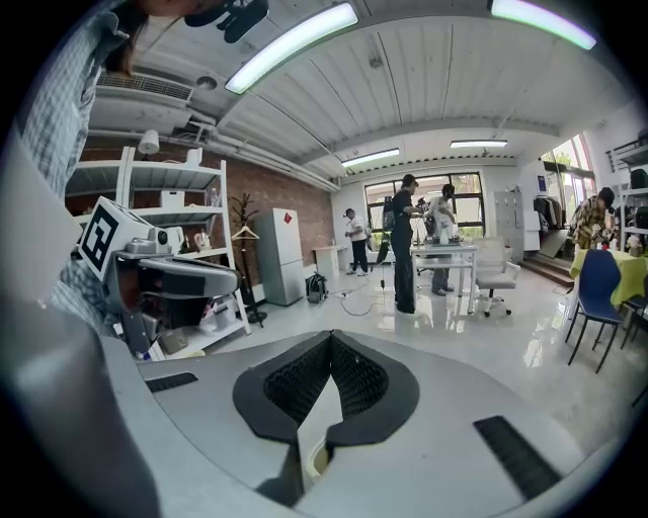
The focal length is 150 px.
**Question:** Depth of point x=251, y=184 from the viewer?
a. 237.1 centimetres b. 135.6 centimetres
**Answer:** a

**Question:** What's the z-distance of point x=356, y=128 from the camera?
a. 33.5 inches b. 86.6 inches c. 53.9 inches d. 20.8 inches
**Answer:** b

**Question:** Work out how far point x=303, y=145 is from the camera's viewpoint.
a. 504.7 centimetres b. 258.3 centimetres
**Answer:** b

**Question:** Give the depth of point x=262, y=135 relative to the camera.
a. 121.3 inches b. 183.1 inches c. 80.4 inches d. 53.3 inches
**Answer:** c

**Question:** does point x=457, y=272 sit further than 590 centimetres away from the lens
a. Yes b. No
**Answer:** b

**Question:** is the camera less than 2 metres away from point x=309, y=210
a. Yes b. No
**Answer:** b

